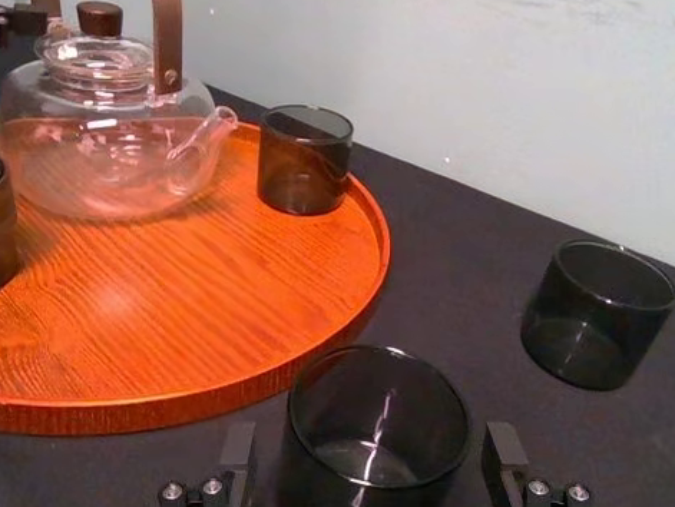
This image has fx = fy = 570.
1. In this picture, how far from the camera is the point at (447, 7)? I need it in centimeters. Reply in plain English.
Approximately 47.3 centimetres.
2. how far is the point at (437, 118) from the point at (248, 216) in real life
I need it in centimeters. Reply in plain English.
Approximately 21.6 centimetres.
3. I'd like the distance from the camera to the point at (109, 99). I need it in centimeters. Reply in plain English.
About 33.8 centimetres from the camera.
4. Please tell me the depth of the point at (248, 216) as seen from the camera. I need it in centimeters. Reply in plain English.
Somewhere near 40.4 centimetres.
